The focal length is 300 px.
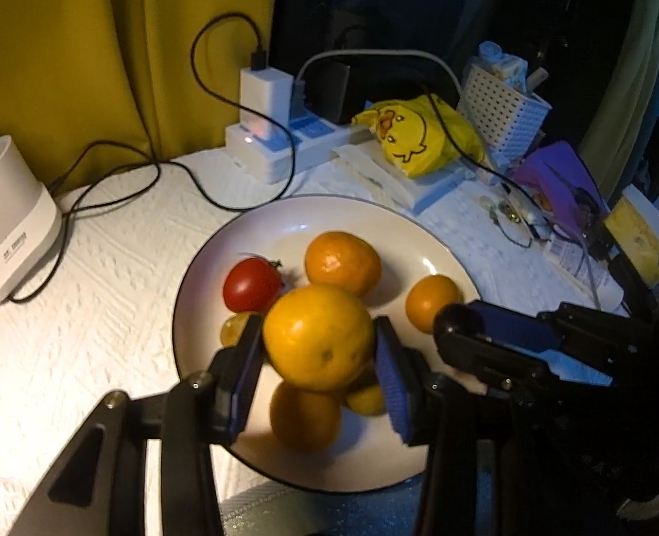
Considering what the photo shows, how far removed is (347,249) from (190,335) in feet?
0.297

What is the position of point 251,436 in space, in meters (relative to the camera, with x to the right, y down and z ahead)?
(-0.034, 0.077, 0.116)

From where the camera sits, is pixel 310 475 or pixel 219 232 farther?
pixel 219 232

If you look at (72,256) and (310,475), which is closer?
(310,475)

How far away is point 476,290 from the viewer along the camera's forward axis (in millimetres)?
175

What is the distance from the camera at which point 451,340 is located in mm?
126

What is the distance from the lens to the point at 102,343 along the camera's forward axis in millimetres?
134

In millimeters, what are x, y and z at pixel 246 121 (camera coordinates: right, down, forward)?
(-74, -131, 237)

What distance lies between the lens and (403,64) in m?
0.249

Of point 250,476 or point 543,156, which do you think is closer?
point 250,476

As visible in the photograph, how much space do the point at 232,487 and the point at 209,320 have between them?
3.49 inches

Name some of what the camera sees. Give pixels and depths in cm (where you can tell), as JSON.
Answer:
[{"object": "white plate", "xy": [221, 251], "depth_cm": 16.1}, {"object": "large yellow-orange citrus", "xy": [319, 336], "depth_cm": 9.9}, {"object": "yellow duck-print bag", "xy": [415, 135], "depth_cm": 23.2}, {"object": "smaller mandarin", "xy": [431, 307]}, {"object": "cloth-covered bench", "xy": [100, 276], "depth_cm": 15.8}, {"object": "power strip", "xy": [270, 151], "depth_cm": 22.8}]

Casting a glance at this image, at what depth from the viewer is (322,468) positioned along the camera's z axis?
0.113 meters

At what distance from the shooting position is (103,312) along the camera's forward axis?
0.475ft

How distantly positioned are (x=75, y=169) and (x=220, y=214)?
0.156m

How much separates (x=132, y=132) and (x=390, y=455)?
30.6cm

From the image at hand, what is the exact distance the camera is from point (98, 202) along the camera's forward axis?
0.629ft

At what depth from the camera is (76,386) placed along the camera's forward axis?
113 millimetres
